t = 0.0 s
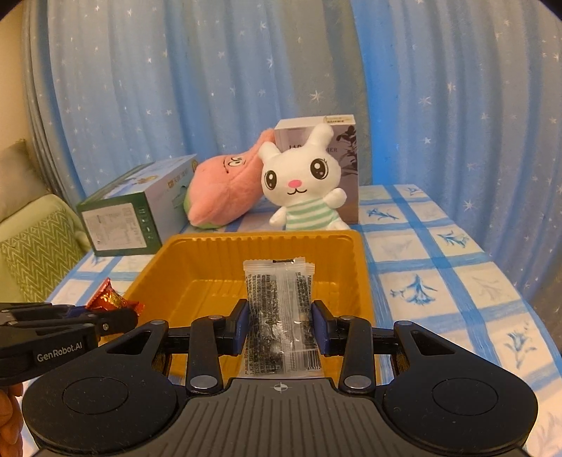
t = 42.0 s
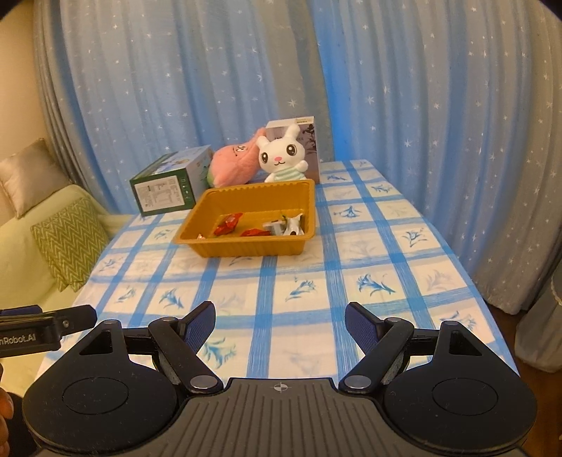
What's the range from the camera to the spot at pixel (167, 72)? About 81.4cm.
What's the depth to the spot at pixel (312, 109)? About 79.4cm.
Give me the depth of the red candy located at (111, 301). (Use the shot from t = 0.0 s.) About 17.5cm.
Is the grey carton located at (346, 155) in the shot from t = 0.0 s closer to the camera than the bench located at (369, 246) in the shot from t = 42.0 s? Yes.
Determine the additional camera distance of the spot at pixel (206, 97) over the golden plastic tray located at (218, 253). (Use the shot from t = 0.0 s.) About 28.9cm.
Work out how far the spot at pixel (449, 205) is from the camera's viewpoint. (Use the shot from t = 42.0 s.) About 86.7cm.
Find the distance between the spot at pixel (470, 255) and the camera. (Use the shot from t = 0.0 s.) About 33.7cm.
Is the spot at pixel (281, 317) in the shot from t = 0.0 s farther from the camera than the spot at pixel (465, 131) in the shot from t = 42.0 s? No.
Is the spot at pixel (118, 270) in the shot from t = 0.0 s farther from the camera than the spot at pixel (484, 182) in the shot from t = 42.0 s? No.
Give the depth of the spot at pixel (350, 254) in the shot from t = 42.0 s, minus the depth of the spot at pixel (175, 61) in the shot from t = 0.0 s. -13.0cm.
